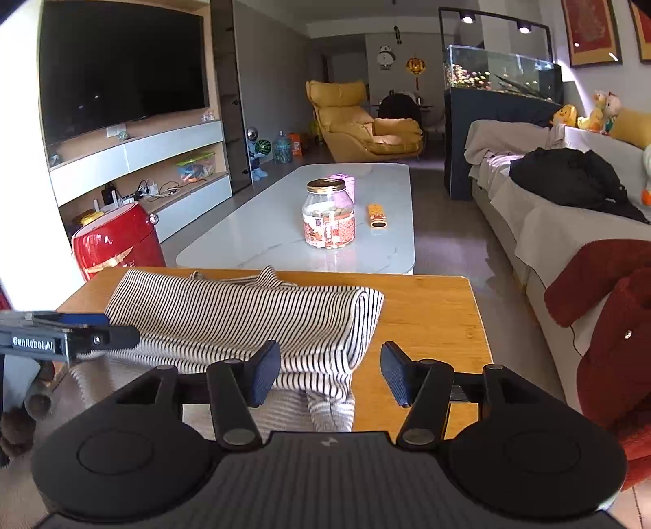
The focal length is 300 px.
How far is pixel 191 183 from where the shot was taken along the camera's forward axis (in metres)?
2.268

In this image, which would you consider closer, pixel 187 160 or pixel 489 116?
pixel 489 116

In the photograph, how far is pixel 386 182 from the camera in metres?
1.167

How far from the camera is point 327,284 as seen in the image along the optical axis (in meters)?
0.347

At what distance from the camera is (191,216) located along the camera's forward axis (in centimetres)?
216.5

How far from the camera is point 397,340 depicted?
0.261m

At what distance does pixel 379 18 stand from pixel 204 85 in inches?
155.87

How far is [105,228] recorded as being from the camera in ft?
1.997

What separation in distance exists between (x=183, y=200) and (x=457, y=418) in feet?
7.600

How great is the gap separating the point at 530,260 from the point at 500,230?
503 millimetres

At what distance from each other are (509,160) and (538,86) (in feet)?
3.603

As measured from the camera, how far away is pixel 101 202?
1582 millimetres

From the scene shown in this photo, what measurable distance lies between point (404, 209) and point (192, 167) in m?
2.142

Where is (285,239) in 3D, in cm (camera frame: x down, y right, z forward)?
(-9.4, -11.0, 75.6)

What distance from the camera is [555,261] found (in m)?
0.724

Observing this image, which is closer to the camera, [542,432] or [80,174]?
[542,432]

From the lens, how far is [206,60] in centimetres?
200.9

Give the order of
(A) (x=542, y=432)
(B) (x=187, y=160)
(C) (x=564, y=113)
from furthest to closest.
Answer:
(B) (x=187, y=160), (C) (x=564, y=113), (A) (x=542, y=432)

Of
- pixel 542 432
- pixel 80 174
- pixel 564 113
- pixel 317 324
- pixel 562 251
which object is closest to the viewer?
pixel 542 432

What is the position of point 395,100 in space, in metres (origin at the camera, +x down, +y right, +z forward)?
(-2.162, 0.807, 3.205)

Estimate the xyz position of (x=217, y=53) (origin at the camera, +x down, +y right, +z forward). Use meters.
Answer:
(-2.047, -1.026, 2.082)

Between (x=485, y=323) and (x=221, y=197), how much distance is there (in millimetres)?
2306
